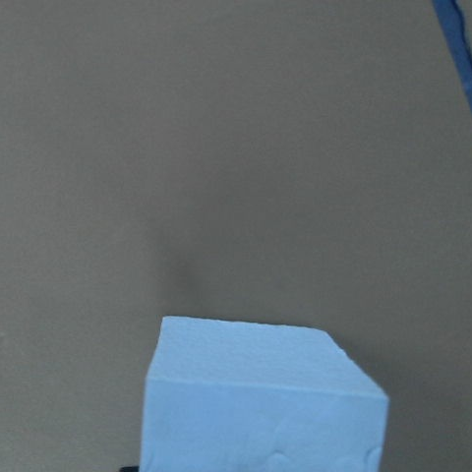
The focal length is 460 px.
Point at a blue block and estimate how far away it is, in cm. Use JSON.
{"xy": [247, 397], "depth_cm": 11.4}
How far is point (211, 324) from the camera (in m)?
0.170
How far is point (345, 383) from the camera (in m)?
0.121
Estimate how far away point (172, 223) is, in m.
0.174
